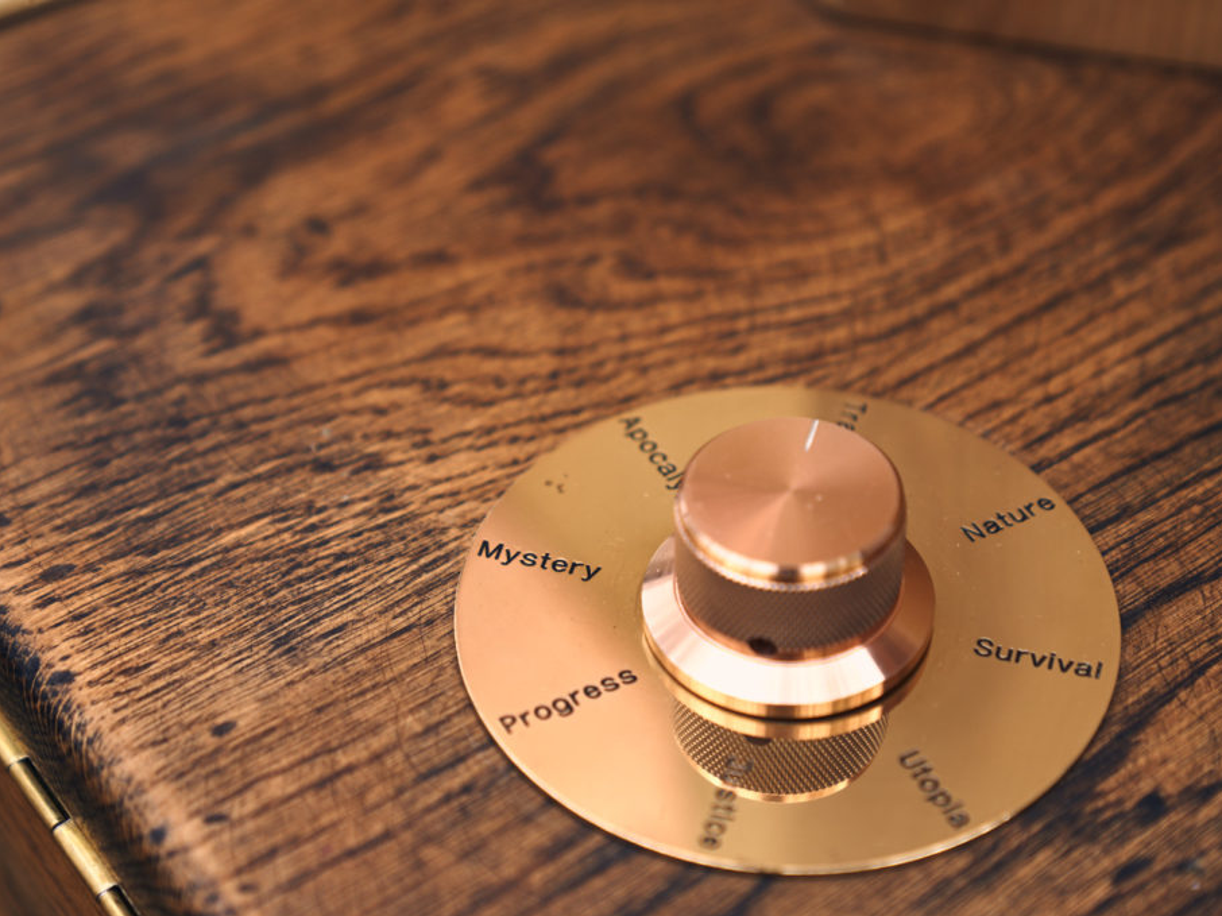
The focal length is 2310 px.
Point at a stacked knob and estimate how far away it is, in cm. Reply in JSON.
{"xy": [787, 572], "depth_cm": 24.6}
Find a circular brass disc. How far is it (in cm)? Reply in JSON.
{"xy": [921, 741], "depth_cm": 25.6}
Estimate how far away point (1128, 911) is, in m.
0.24
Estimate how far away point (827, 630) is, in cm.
25.4
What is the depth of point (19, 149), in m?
0.35
